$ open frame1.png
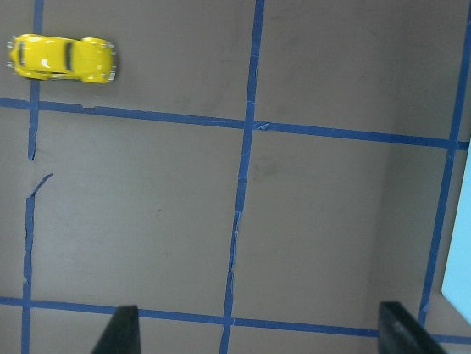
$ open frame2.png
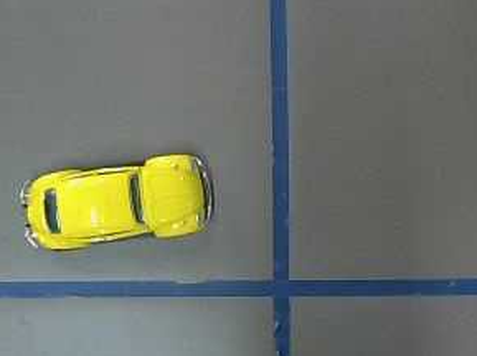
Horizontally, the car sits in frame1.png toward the left.
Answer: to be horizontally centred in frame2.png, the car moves right.
